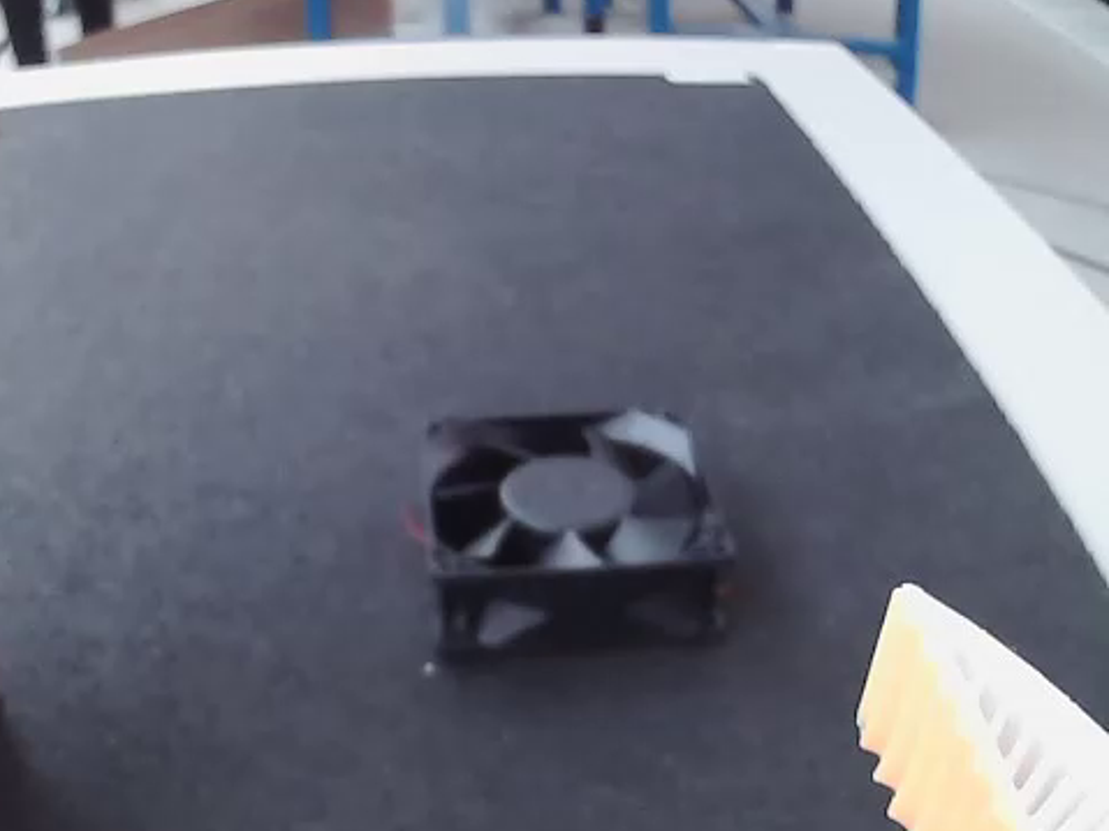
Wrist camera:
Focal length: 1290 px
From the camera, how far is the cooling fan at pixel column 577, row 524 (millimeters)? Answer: 389mm.
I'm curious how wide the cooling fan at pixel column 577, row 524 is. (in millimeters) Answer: 92mm.
